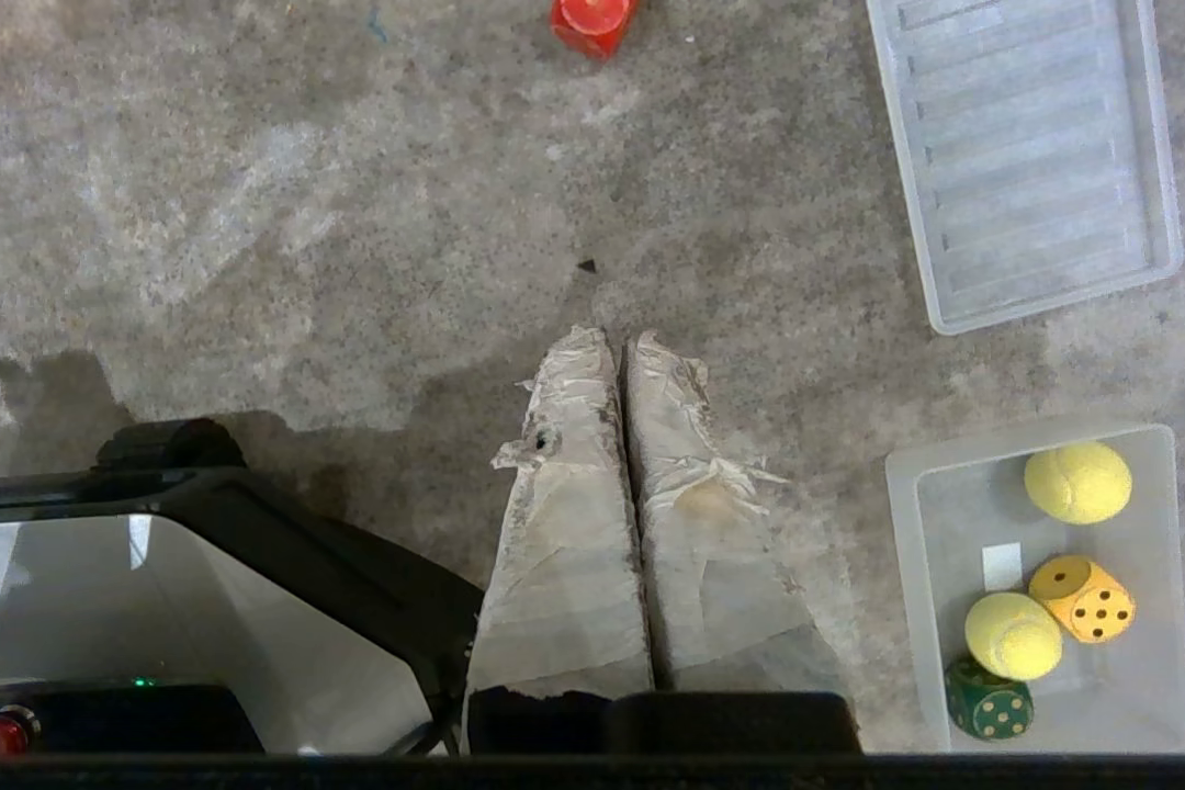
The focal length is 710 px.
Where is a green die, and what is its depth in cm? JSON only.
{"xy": [989, 699], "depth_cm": 55.0}
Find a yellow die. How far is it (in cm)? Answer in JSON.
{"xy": [1081, 598], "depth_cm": 52.7}
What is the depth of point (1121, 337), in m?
0.536
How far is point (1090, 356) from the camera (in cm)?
54.0
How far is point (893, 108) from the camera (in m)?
0.509
